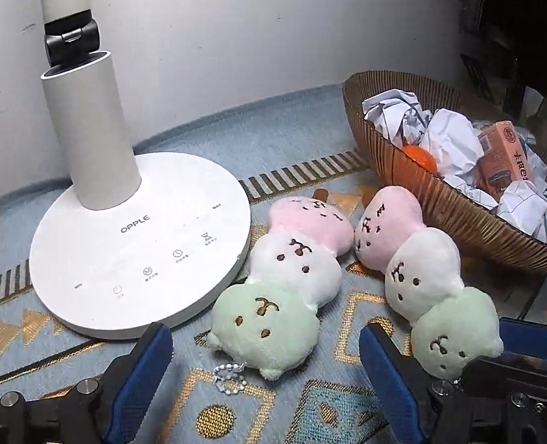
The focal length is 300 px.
**Give me the depth of point 36,170. (in cm) Round it.**
about 20 cm

**I want to know how far point 399,344 is from point 181,20. (in cm) Round it.**
about 28 cm

**Need the closer of point 404,187 and point 482,180 to the camera.**
point 404,187

**Distance of point 291,269 from the lens? (in cm) Round it.**
about 14 cm

